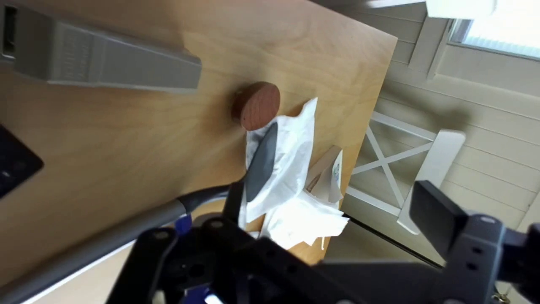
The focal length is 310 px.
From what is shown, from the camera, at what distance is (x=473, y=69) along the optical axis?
3.724 ft

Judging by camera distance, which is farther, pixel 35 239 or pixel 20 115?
pixel 35 239

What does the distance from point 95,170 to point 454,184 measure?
132.8 centimetres

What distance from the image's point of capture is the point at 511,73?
41.97 inches

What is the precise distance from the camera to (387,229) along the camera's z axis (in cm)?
142.2

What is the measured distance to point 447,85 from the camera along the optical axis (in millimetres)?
1194

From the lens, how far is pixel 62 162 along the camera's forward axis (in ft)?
0.793

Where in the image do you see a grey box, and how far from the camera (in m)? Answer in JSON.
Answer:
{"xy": [105, 59], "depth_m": 0.182}

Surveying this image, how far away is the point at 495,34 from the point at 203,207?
122.9 cm

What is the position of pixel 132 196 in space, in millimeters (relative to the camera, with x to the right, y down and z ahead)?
(-137, 42, 306)

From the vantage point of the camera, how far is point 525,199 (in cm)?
112.6

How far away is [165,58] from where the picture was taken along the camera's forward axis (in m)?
0.219

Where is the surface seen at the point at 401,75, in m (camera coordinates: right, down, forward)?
(0.538, -0.326, 1.284)

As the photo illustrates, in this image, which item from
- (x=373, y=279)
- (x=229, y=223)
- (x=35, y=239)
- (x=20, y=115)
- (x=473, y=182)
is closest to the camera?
(x=373, y=279)

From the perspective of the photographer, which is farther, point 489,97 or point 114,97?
point 489,97

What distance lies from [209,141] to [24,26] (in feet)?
0.702

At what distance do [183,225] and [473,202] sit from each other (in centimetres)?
125.9

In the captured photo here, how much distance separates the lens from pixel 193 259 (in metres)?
0.112
